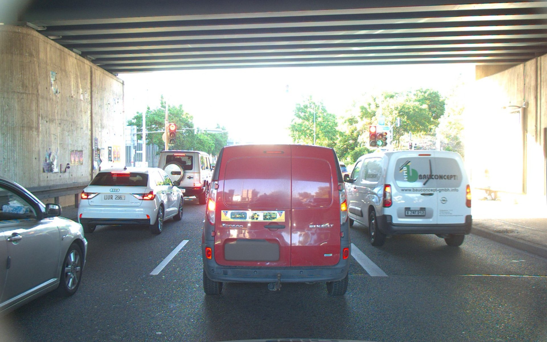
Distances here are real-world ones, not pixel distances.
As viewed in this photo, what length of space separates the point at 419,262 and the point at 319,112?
69.1 m

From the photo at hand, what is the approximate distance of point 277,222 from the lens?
16.7 ft

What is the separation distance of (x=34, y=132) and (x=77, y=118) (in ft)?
9.28

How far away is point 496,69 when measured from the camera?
19.0 metres

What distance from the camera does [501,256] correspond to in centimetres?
811

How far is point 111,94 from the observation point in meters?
18.4

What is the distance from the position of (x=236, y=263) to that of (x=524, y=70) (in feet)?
46.5

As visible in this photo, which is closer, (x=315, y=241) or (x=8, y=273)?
(x=8, y=273)

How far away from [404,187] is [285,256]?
389 cm

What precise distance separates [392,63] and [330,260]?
14826 mm

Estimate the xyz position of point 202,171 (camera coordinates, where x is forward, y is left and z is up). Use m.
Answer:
(17.34, 2.83, -0.14)

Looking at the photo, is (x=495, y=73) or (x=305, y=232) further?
(x=495, y=73)

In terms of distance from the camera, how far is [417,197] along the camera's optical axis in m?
8.18

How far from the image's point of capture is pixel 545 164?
14.3m

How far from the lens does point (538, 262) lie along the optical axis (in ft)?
25.0

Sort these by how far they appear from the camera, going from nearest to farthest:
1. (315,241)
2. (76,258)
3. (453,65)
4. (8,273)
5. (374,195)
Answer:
(8,273) → (315,241) → (76,258) → (374,195) → (453,65)

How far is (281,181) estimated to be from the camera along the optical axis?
5.07 m

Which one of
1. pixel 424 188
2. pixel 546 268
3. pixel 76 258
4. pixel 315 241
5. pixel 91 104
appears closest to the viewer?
pixel 315 241

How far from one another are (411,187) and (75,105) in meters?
11.4

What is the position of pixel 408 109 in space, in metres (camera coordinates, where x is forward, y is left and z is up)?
(69.19, -19.67, 8.45)

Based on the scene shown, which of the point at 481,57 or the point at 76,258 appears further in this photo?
the point at 481,57

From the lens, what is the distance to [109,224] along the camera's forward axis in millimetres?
9530

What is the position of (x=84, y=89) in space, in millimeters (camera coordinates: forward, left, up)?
(15689, 6608, 2548)
